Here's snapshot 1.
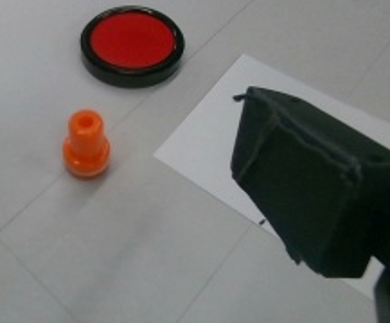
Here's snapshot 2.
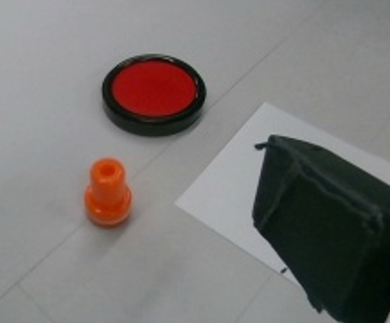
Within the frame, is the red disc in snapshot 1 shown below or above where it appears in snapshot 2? Above.
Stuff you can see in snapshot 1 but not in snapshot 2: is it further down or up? Down.
